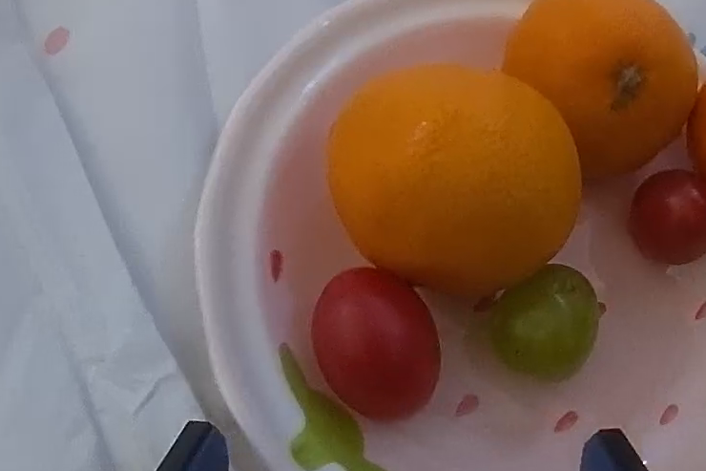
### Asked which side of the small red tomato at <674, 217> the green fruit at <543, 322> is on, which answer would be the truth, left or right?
left

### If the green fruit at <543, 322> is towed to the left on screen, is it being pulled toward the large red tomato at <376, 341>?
yes

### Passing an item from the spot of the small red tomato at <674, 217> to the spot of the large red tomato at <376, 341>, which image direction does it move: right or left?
left

